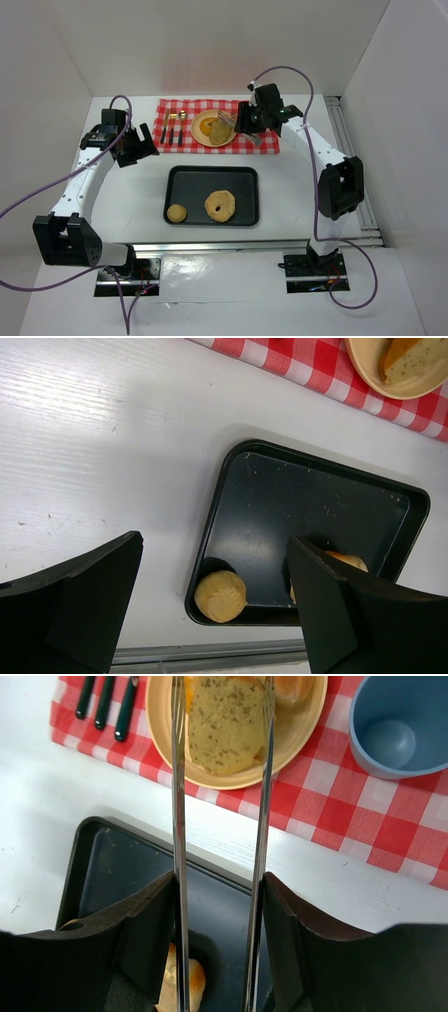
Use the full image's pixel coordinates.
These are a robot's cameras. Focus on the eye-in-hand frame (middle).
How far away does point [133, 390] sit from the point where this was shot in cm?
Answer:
~26.3cm
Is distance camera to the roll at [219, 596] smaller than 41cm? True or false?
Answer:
true
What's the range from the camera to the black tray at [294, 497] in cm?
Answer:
~35.8cm
